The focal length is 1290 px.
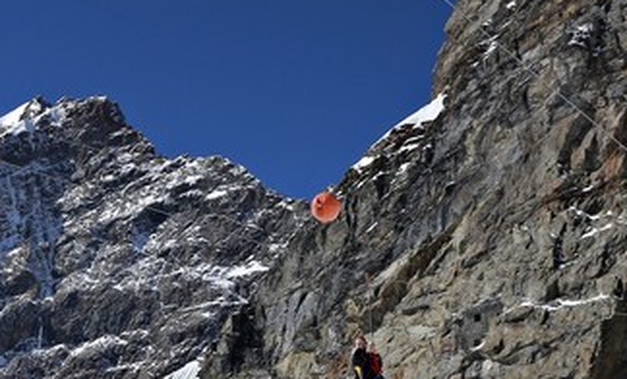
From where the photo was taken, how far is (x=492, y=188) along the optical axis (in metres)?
51.8

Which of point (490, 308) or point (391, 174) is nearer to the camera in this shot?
point (490, 308)

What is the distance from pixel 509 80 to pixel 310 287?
16169 mm

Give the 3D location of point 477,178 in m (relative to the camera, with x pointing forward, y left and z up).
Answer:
(52.91, -6.66, 0.43)

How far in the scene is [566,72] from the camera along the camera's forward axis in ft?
167

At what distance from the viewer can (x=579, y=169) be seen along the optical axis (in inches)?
1896

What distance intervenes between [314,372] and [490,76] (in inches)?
638

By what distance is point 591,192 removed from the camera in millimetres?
47424

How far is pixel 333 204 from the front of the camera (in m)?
26.9

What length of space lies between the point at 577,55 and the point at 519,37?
596 centimetres

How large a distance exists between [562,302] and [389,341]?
29.5 ft

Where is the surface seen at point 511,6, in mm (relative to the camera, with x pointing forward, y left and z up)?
(59385, -9024, 8320)

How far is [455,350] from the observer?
48818 millimetres

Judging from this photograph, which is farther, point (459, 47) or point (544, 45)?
point (459, 47)

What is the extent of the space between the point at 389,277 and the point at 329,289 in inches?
298

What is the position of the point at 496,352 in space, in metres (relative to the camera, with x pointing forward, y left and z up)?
(46.93, -6.63, -5.93)

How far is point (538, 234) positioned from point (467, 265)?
12.3 ft

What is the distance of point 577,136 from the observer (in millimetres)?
48781

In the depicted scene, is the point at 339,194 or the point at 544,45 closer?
the point at 544,45

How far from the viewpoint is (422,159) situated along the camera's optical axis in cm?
5790

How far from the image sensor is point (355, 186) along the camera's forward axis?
6242 cm
